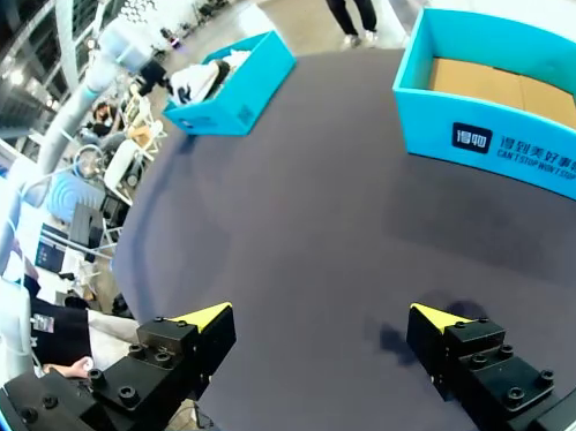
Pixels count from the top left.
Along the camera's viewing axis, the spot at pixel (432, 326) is 8.0 centimetres out.
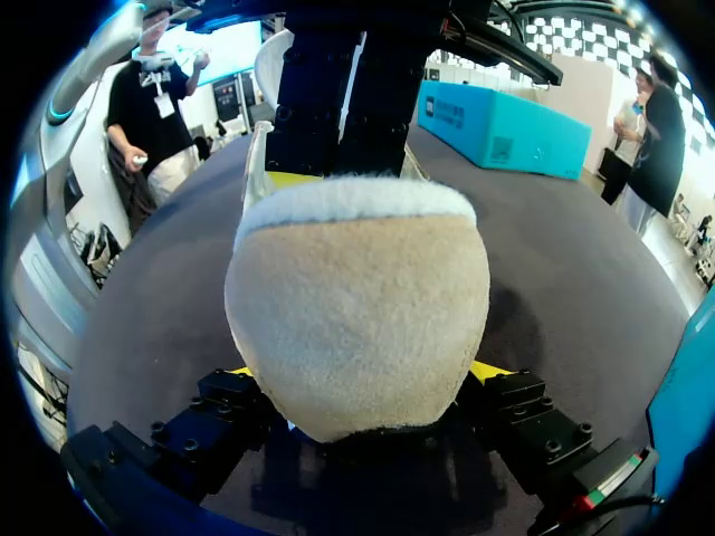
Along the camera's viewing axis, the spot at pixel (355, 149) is 6.7 centimetres out.
